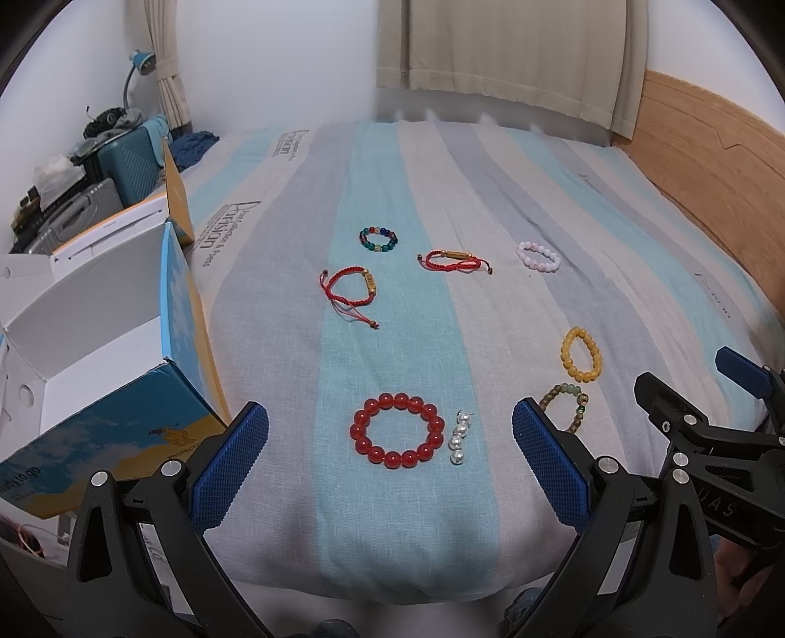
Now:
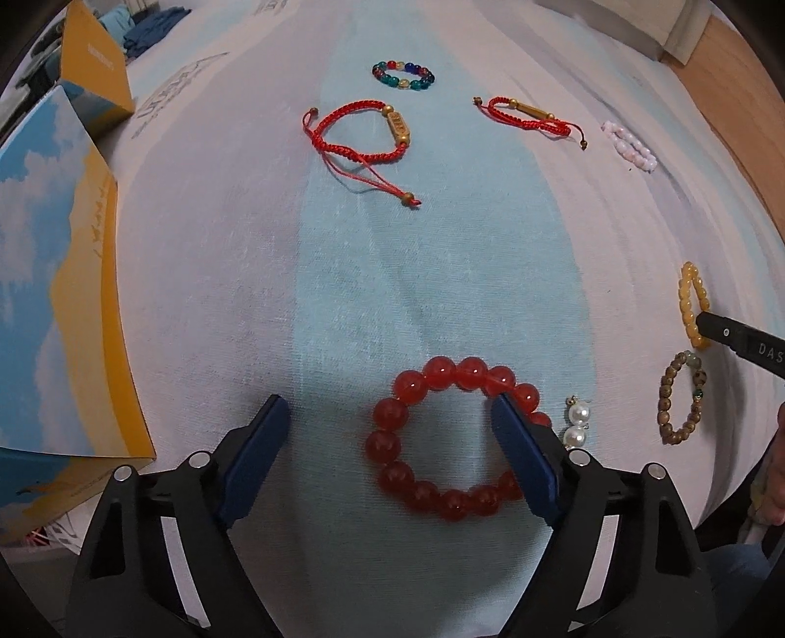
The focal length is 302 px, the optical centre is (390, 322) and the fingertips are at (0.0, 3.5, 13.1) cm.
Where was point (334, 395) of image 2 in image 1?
[336, 408]
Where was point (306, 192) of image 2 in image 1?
[324, 320]
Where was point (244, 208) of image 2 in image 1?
[293, 325]
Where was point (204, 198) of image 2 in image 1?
[269, 316]
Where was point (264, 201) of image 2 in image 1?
[303, 322]
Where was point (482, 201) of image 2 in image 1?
[413, 319]
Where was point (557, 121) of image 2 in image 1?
[473, 258]
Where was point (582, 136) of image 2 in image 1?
[488, 266]
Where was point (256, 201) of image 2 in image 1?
[299, 322]
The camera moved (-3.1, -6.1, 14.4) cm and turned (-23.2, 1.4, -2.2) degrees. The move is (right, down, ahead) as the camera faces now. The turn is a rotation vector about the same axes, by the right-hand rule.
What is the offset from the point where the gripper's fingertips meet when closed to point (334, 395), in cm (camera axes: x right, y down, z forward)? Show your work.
In image 1: (336, 408)
Lens distortion: small
With the camera's turn undone = (336, 408) rotated by (23.2, -1.4, 2.2) degrees = (329, 281)
Shift in y = 281 - 395 = -114 px
Pixels from centre = 281 - 322 = -41 px
Depth = (focal length · move down - pixels from centre · move ahead) / shift = (302 · (-6.1) - (-41) · 14.4) / (-114) = (-1842.2 - (-590.4)) / (-114) = -1251.8 / (-114) = 11.0 cm
Right of the camera = (x - centre x) · depth / focal length = (334 - 390) · 11.0 / 302 = -2.0 cm
Down from the camera = (y - centre y) · depth / focal length = (395 - 322) · 11.0 / 302 = 2.7 cm
From the fingertips = (right, down, depth) - fingertips = (-2.0, 2.7, 11.0) - (0.0, 3.5, 13.1) = (-2.0, -0.8, -2.1) cm
Between the fingers? maybe
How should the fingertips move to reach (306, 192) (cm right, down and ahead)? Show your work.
In image 1: (324, 320)
Lens distortion: small
With the camera's turn undone = (324, 320) rotated by (23.2, -1.4, 2.2) degrees = (312, 187)
Shift in x = 312 - 306 = 6 px, too small to triangulate
Estimated depth ≈ 14.4 cm
Right of the camera ≈ -4.4 cm
Down from the camera ≈ -6.8 cm
From the fingertips = (right, down, depth) - fingertips = (-4.4, -6.8, 14.4) - (0.0, 3.5, 13.1) = (-4.4, -10.3, 1.3) cm
Between the fingers? no
